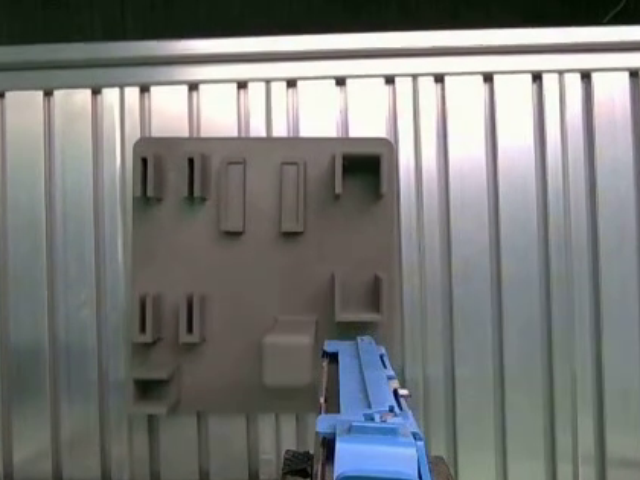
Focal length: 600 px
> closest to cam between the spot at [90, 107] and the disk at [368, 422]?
The disk at [368, 422]
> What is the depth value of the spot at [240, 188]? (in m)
~0.468 meters
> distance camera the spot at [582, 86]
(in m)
~0.484 meters
